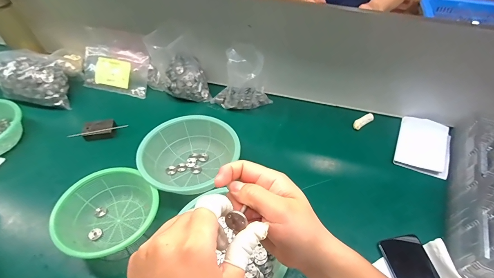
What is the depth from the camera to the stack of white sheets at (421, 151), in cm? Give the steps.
Edges: (396, 141), (449, 152)
Physical size across the line of sight ≈ 11.9 cm
Size in the image = sqrt((449 - 396)^2 + (152 - 141)^2) = 54 px
Focal length ≈ 260 px
Depth = focal length * physical size / size in the image = 260 * 11.9 / 54 = 57.3 cm
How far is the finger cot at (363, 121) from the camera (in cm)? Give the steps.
Edges: (353, 127), (373, 114)
Physical size across the line of sight ≈ 5.7 cm
Size in the image = sqrt((373 - 353)^2 + (127 - 114)^2) = 24 px
Depth = focal length * physical size / size in the image = 260 * 5.7 / 24 = 61.8 cm
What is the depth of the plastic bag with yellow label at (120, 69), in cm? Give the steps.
Edges: (83, 66), (147, 76)
Physical size across the line of sight ≈ 17.0 cm
Size in the image = sqrt((147 - 83)^2 + (76 - 66)^2) = 65 px
Depth = focal length * physical size / size in the image = 260 * 17.0 / 65 = 68.0 cm
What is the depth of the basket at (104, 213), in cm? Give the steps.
Edges: (50, 213), (156, 213)
Physical size across the line of sight ≈ 18.5 cm
Size in the image = 156 - 50 = 106 px
Depth = focal length * physical size / size in the image = 260 * 18.5 / 106 = 45.4 cm
